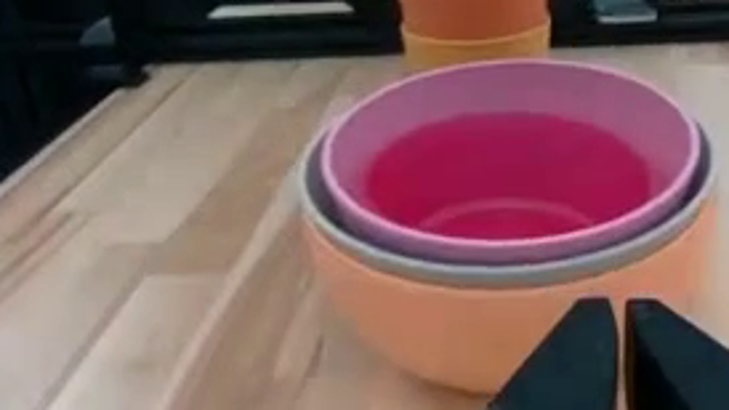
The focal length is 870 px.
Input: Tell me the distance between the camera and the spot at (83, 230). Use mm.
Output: 520 mm.
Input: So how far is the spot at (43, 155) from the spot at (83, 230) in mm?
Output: 136 mm.
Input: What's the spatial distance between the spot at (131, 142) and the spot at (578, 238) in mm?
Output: 428 mm.
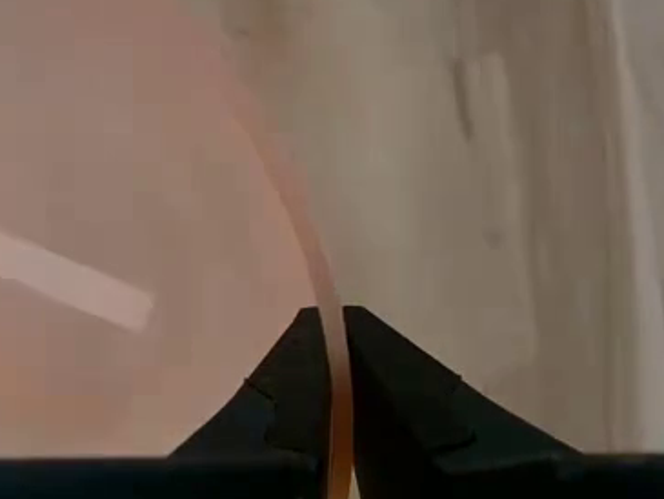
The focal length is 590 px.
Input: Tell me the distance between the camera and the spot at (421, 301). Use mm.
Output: 191 mm.
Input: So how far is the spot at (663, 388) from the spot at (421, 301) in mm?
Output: 88 mm.
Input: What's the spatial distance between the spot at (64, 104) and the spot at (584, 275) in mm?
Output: 168 mm.
